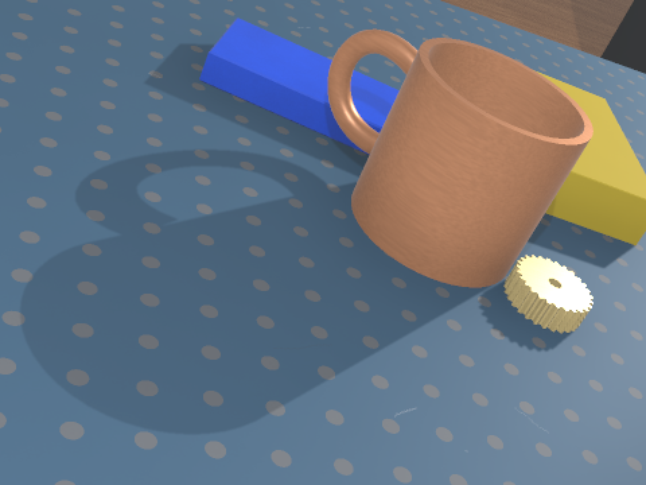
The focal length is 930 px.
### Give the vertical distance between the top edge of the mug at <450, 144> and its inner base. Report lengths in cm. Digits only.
6.8

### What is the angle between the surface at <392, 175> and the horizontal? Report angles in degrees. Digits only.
90

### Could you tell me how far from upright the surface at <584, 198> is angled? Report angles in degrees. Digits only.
0

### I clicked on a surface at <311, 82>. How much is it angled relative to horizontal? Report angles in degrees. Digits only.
0

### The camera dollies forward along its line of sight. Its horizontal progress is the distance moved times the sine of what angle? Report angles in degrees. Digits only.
58

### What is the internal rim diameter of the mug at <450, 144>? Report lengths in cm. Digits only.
6.7

